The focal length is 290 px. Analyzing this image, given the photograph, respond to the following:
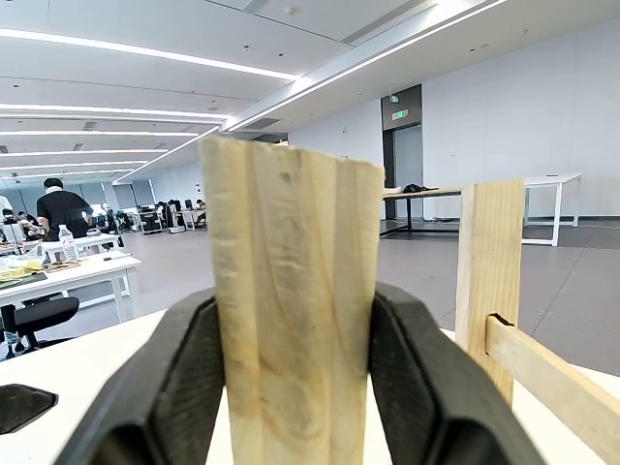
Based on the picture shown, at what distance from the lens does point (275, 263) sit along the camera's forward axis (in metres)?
0.073

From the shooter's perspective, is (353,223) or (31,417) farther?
(31,417)

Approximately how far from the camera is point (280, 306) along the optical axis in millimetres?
74

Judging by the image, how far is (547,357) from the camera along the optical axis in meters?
0.162

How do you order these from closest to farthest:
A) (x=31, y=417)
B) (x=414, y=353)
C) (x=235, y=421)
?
(x=414, y=353) → (x=235, y=421) → (x=31, y=417)

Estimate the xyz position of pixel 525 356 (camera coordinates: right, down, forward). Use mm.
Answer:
(130, 57, 173)

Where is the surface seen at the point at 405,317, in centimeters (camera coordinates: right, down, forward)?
(2.4, 1.4, 7.0)

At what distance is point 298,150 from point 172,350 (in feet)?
0.171

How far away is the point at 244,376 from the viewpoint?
79mm

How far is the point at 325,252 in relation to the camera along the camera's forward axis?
0.074m

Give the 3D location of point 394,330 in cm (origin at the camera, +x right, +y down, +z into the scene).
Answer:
(2.1, 1.7, 6.8)

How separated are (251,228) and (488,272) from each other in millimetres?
191

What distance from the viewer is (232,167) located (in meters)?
0.069

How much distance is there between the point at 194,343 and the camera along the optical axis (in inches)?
2.64

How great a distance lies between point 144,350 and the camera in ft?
0.208

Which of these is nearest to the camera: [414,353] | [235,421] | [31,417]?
[414,353]

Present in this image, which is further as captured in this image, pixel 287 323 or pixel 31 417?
pixel 31 417

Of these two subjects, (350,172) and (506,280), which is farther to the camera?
(506,280)

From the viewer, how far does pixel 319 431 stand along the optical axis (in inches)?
3.27

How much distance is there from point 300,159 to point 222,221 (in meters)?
0.024

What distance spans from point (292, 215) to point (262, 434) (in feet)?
0.201

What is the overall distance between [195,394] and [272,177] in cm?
5.2
